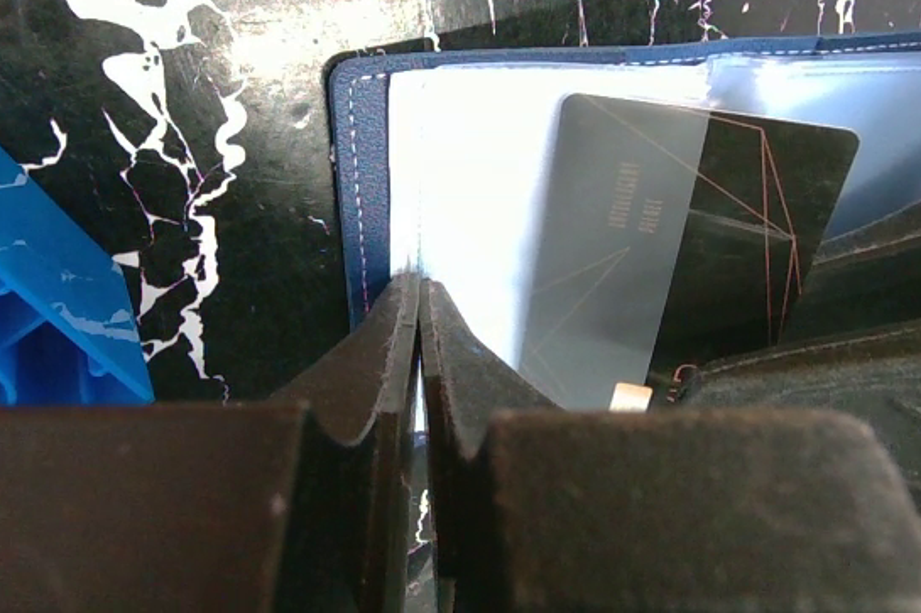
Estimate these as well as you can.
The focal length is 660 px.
The left/right displacement of the blue toy brick at pixel (16, 316) relative to the tool tip is 0.049m to the left.
To be in line with the black card at pixel (686, 215), the fingertips should slide 0.054m to the right.
Along the camera's viewing axis, the blue toy brick at pixel (16, 316) is 0.081m out.
